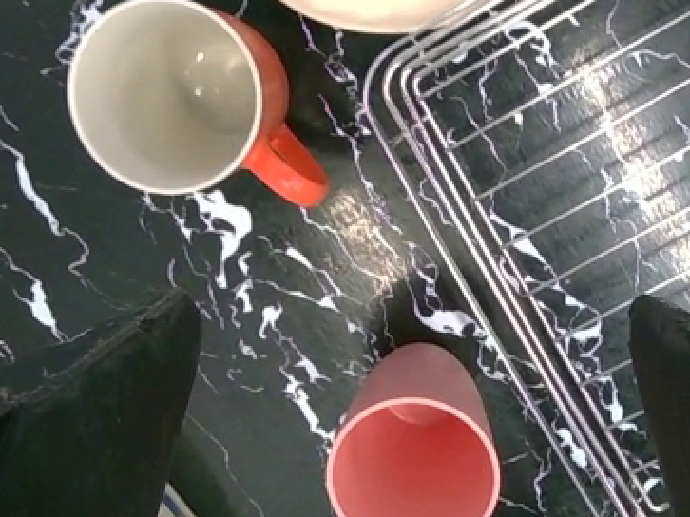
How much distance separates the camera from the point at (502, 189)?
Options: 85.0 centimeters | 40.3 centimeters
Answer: 40.3 centimeters
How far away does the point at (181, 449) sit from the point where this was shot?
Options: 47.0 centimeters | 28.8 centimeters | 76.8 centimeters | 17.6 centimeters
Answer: 47.0 centimeters
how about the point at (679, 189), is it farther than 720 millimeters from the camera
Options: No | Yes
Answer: No
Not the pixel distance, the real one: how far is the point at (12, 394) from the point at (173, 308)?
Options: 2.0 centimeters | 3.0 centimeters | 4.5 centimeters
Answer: 4.5 centimeters
